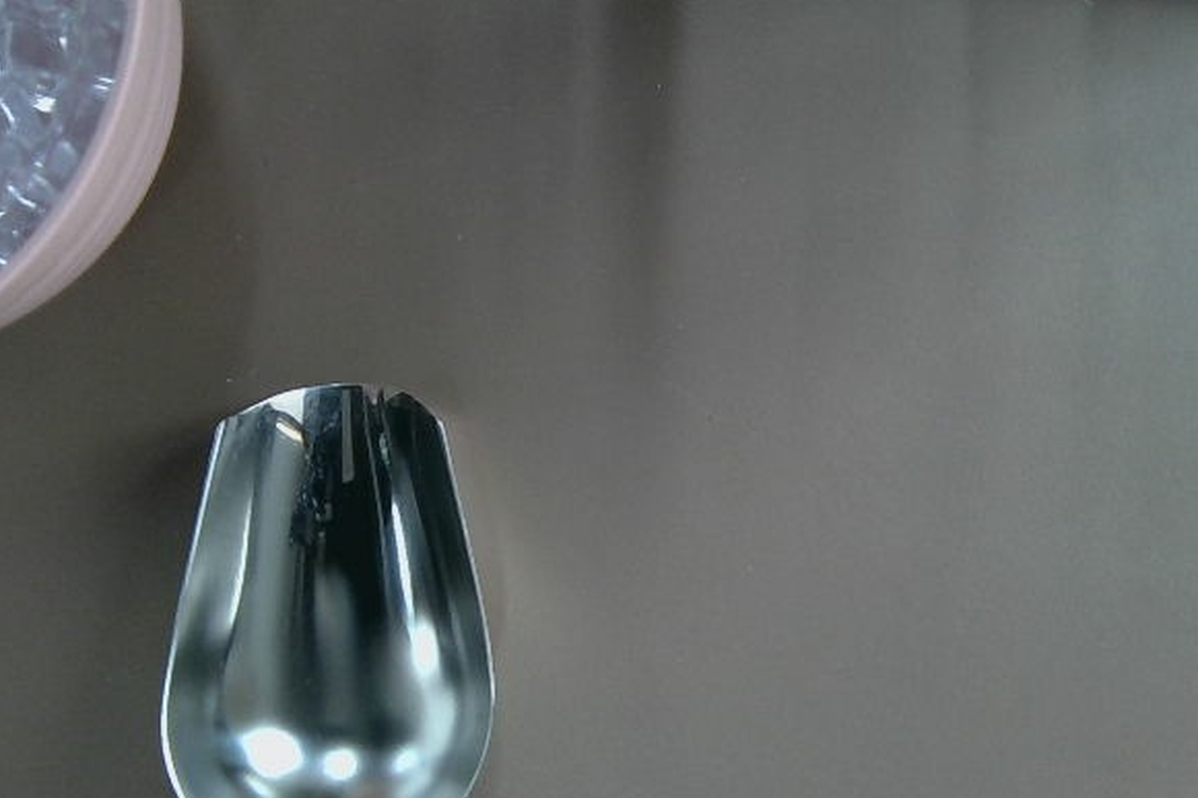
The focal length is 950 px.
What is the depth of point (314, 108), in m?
0.313
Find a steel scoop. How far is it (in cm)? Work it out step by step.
Pixel: (324, 654)
Edge pixels: (171, 635), (494, 689)
Size in pixels = √((494 − 171)² + (689 − 635)²) = 327 px
Physical size ≈ 9.9 cm
Distance from the camera = focal length × physical size ÷ size in pixels = 950 × 9.9 ÷ 327 = 28.8 cm
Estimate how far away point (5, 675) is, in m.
0.314
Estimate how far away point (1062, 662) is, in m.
0.336
